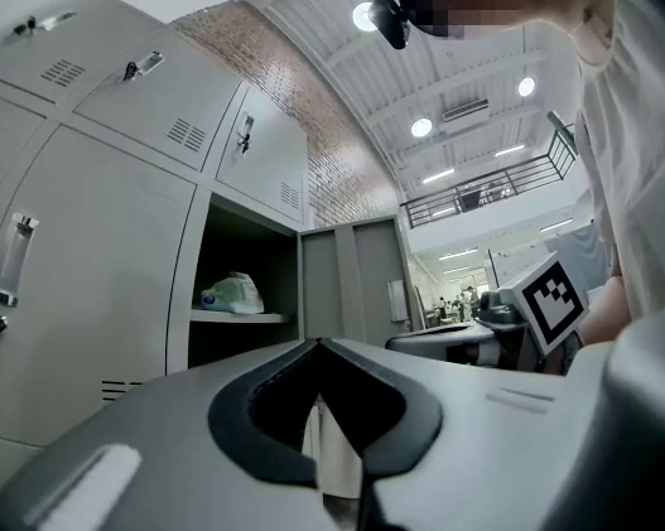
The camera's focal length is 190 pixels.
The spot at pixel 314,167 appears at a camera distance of 152.0 centimeters.
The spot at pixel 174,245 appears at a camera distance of 22.9 centimeters.
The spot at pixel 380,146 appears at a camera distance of 455.3 centimeters.
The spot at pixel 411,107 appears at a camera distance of 362.3 centimeters.
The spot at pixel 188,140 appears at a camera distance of 25.7 centimeters.
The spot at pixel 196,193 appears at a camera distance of 26.8 centimeters.
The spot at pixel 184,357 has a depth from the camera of 21.2 centimeters.
